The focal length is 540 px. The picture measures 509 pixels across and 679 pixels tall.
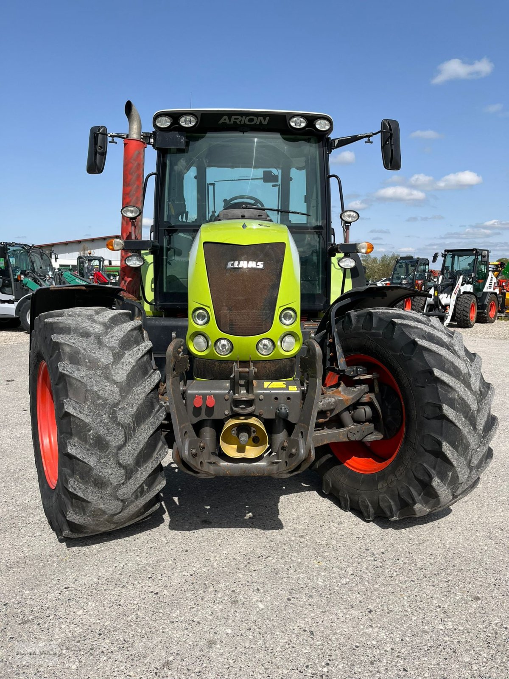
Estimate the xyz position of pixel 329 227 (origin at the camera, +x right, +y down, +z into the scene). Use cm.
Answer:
(57, -86, 413)

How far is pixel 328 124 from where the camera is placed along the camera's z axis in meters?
3.92

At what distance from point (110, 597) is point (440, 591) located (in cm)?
153

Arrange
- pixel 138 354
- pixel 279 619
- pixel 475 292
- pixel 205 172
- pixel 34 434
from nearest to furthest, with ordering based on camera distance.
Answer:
pixel 279 619, pixel 138 354, pixel 34 434, pixel 205 172, pixel 475 292

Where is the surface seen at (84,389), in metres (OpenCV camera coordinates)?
(-0.81, 0.24, 2.59)

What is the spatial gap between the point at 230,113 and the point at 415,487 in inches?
110

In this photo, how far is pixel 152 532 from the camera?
3064mm

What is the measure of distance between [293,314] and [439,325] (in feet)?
3.04

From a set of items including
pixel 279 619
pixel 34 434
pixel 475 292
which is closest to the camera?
pixel 279 619

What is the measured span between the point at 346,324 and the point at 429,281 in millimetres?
16005

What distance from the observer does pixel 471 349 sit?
11.7 m

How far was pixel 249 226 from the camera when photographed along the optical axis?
3074 millimetres

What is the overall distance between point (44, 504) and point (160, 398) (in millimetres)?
898

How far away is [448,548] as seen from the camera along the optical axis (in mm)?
2938

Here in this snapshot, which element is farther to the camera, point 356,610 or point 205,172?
point 205,172

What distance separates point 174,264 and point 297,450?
193cm

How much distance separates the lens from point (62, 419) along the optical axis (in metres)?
2.60

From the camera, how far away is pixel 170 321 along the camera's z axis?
3.73 metres

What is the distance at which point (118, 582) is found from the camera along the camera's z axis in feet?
8.45

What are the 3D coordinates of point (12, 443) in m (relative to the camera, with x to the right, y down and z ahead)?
(-2.14, 0.92, 4.79)

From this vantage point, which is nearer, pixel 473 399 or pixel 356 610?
pixel 356 610

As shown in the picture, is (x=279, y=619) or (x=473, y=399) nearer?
(x=279, y=619)

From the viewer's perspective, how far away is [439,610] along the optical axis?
239cm
